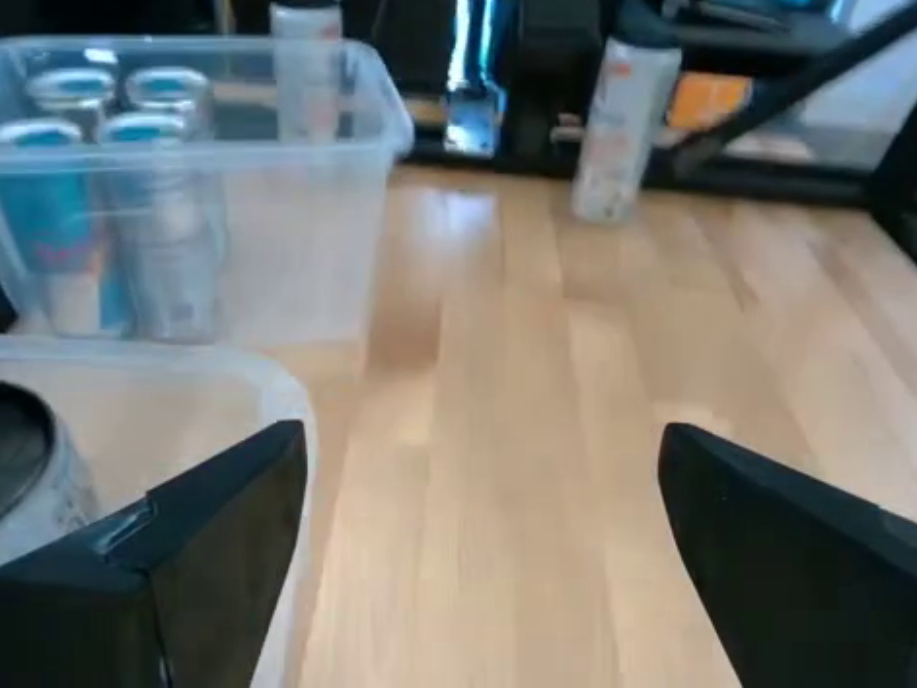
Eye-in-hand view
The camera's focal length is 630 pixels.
Check whether the width of the white soda can seen at (637, 80) is under 30 mm. (Y/N) -> N
Can u tell how long the white soda can seen at (637, 80) is -> It's about 150 mm long.
